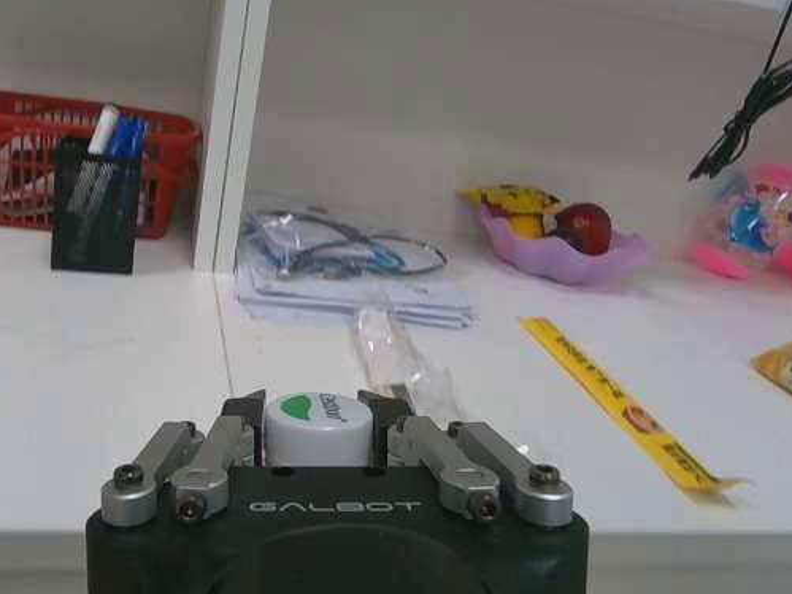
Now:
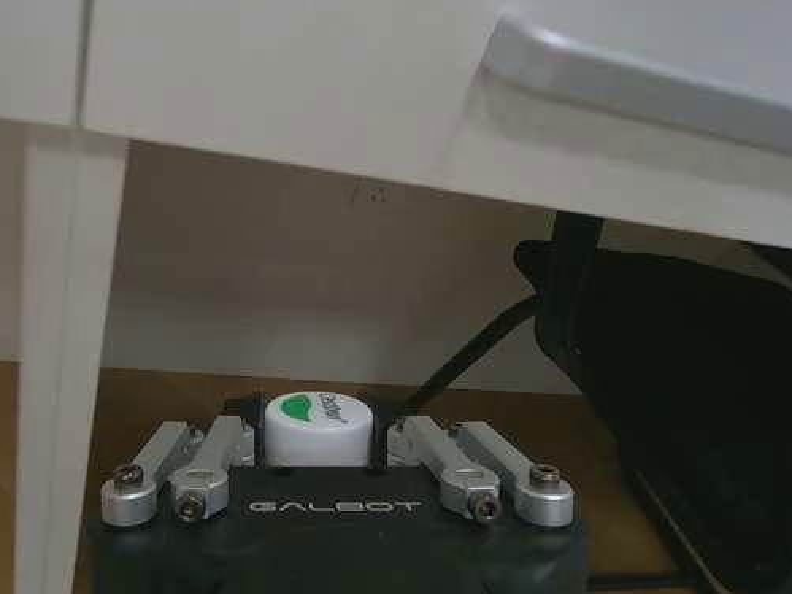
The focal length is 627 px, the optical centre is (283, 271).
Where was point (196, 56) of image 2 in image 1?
out of view
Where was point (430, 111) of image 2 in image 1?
out of view
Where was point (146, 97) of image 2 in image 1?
out of view
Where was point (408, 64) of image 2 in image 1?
out of view
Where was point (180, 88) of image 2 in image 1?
out of view
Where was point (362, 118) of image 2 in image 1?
out of view
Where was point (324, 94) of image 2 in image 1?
out of view
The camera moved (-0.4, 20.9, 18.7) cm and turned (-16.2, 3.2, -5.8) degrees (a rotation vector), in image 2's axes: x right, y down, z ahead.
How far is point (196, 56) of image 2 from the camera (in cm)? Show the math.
Same point in image 1: out of view, so can't triangulate
Depth by eye ~ 20.0 cm
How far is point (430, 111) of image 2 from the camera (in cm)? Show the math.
Same point in image 1: out of view, so can't triangulate
Depth by eye ~ 22.8 cm
